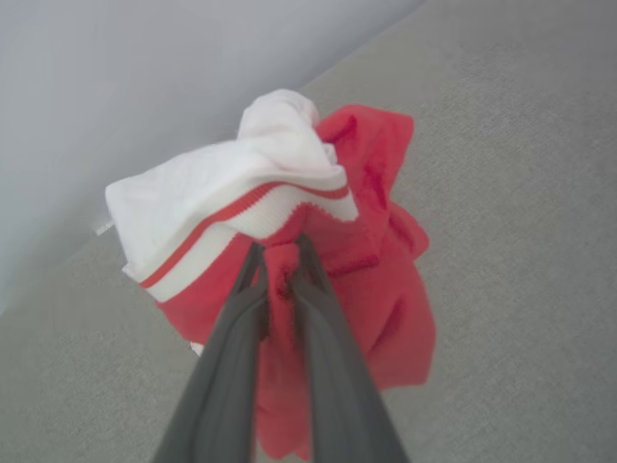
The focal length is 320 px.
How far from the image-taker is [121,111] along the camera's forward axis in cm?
41.0

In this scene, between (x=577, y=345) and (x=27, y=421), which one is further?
(x=27, y=421)

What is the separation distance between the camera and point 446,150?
12.31 inches

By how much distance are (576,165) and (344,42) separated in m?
0.430

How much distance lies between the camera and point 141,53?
36.7 centimetres

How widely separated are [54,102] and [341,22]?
1.467 feet

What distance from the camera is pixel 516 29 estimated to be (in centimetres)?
35.4

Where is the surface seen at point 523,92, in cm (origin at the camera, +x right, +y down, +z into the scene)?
(22.1, -14.3, 32.3)

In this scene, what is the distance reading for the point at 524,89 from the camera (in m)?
0.324

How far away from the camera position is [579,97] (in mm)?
313

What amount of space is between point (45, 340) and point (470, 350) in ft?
1.350

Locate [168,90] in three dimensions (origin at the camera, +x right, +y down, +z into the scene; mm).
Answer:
(-197, -199, 428)

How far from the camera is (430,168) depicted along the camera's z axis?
1.012ft

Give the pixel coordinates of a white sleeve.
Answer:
(244, 186)

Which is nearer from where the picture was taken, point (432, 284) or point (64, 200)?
point (432, 284)

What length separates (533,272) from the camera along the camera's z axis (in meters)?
0.269

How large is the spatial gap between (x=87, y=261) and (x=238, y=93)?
1.111 feet

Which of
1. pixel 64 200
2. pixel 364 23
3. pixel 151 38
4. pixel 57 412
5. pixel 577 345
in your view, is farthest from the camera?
pixel 364 23
